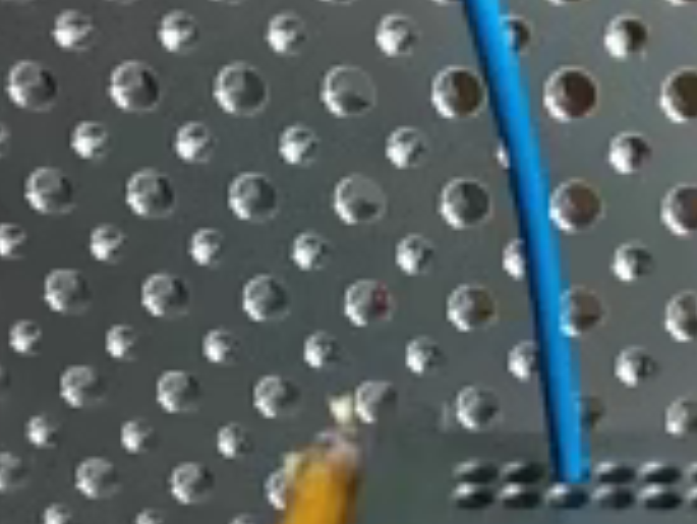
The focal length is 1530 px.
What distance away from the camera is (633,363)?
274mm

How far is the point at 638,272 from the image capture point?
0.266 meters

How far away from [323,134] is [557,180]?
0.141ft

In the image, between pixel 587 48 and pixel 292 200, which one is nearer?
pixel 587 48

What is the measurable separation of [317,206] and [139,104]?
0.038 metres

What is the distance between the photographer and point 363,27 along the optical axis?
267 millimetres

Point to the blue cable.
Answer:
[496,63]

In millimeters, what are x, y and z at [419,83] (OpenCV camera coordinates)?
(12, -31, 266)

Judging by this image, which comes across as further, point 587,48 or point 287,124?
point 287,124

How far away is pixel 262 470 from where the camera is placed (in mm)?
305

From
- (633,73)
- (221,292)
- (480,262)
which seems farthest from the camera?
(221,292)

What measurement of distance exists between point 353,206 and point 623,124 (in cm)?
5.4

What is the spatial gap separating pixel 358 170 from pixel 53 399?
0.084 meters

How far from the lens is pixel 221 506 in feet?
1.022

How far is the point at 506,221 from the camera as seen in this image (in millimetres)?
269

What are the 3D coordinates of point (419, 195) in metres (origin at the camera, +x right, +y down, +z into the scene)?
(0.013, -0.012, 0.273)

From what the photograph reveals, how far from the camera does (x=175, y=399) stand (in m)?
0.309

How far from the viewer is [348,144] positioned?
27.5 cm
